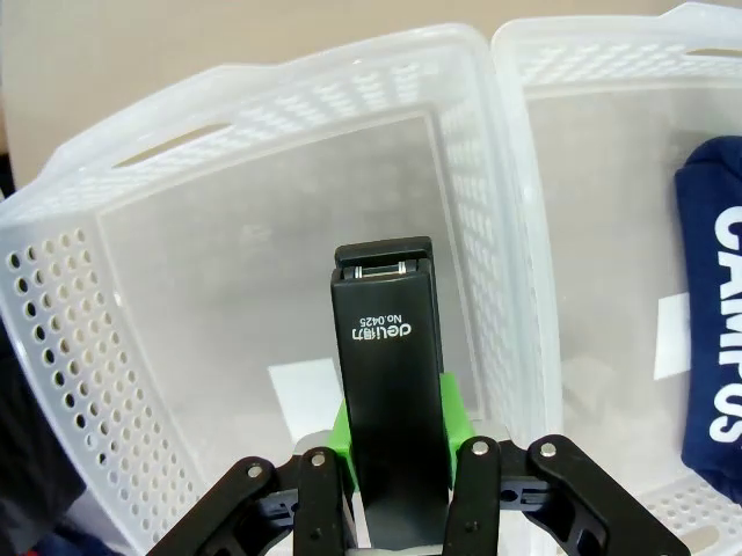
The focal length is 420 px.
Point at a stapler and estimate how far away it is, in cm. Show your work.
Pixel: (388, 383)
Edge pixels: (346, 398), (440, 389)
Apparent size = sqrt((440 - 346)**2 + (398 - 389)**2) = 94 px
Actual size ~ 2.7 cm
Depth = focal length * actual size / apparent size = 420 * 2.7 / 94 = 12.1 cm
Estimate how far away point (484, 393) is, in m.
0.208
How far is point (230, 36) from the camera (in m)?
0.166
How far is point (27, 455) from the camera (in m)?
0.229
